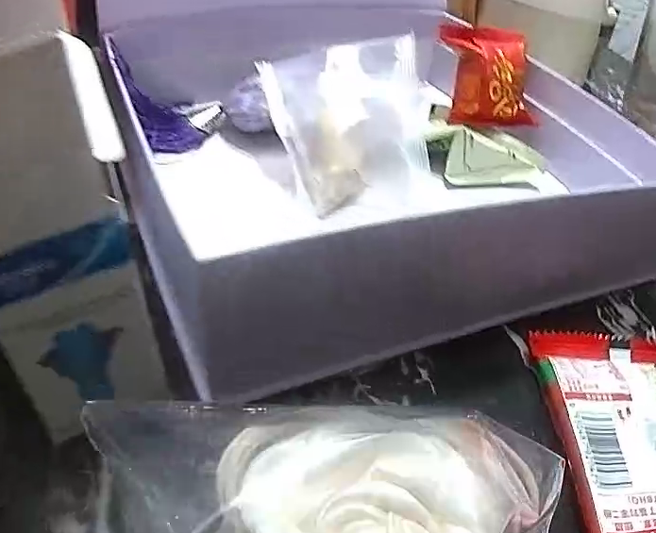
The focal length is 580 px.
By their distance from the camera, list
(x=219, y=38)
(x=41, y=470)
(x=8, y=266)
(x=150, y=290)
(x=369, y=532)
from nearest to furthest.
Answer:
(x=369, y=532) → (x=8, y=266) → (x=41, y=470) → (x=150, y=290) → (x=219, y=38)

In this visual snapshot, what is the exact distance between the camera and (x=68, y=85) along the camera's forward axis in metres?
0.10

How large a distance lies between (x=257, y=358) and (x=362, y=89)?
15.0cm

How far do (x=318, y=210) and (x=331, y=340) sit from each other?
89 millimetres

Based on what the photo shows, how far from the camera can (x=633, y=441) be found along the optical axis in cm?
16.5

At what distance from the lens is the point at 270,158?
29.1 centimetres

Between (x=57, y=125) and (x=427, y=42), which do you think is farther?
(x=427, y=42)

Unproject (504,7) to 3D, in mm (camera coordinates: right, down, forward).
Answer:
(118, -190, 369)

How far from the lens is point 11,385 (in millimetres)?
175

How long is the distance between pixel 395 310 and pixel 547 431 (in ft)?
0.21

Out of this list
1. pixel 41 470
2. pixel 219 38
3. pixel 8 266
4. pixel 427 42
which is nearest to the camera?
pixel 8 266

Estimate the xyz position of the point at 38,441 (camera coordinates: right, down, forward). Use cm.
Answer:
(-9.2, 5.0, 16.0)

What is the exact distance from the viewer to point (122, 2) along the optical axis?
28.6cm

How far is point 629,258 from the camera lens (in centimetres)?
22.9

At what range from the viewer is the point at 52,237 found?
12.2 cm

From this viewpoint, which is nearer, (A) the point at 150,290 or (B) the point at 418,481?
(B) the point at 418,481

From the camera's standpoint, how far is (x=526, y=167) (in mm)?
291

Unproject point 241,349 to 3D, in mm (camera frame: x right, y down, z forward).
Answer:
(-25, 23, 164)

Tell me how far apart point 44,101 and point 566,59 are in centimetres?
37.7

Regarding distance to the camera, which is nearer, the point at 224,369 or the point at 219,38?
the point at 224,369

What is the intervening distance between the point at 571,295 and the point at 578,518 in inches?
3.98

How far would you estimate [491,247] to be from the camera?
0.18m

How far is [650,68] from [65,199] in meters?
0.44
